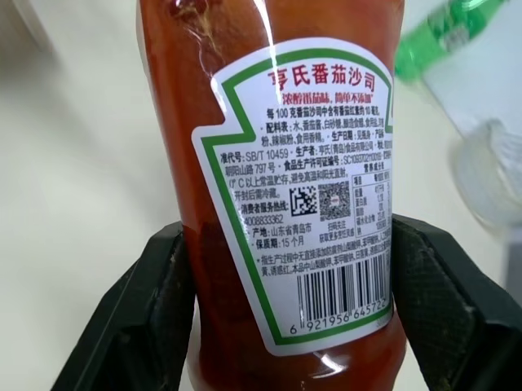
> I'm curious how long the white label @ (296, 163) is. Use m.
0.065 m
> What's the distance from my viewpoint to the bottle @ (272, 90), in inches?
2.5 in
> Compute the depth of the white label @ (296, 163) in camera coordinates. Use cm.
6.5 cm
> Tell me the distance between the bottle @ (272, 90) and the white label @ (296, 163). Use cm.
1.5 cm
